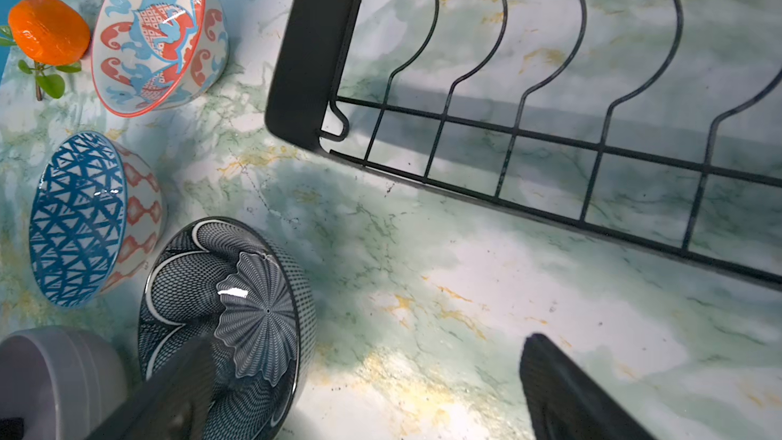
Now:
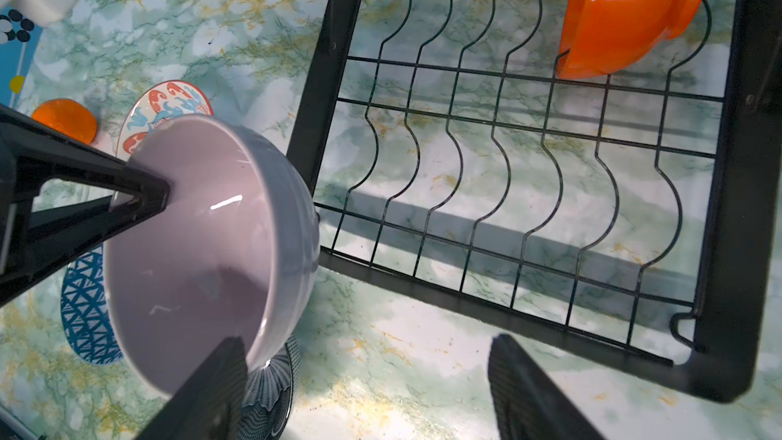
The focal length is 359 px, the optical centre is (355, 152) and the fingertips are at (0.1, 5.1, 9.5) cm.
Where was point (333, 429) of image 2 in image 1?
[364, 420]
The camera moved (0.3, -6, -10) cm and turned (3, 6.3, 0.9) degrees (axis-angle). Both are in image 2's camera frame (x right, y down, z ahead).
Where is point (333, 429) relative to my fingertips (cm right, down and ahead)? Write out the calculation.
Match in image 1: (364, 420)
Lens distortion: small, but non-square pixels can throw off triangulation
Depth by eye ≈ 29.4 cm
Right of the camera ≈ -1.9 cm
Down from the camera ≈ 21.3 cm
From the fingertips = (right, down, depth) - fingertips = (-1.9, 21.3, 29.4) - (0.1, 5.1, 9.5) = (-2.0, 16.2, 19.9) cm
Would the fingertips close on that exact spot? no
